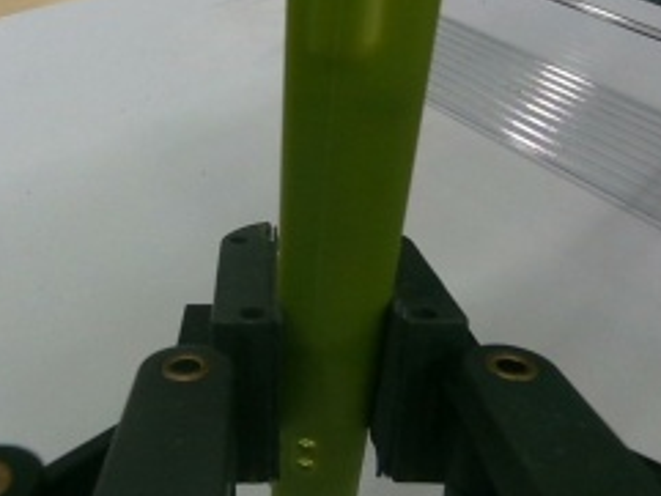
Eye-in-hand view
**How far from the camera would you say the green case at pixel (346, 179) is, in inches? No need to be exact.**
The green case at pixel (346, 179) sits about 3 inches away.

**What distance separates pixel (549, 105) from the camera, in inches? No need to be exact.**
Depth: 13 inches.

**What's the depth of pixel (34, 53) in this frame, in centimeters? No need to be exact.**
Looks like 31 centimeters.

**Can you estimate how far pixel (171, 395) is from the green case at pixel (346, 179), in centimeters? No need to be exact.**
The distance is about 3 centimeters.

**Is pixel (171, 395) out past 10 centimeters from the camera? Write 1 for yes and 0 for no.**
0

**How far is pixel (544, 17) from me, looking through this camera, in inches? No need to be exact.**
Looks like 16 inches.

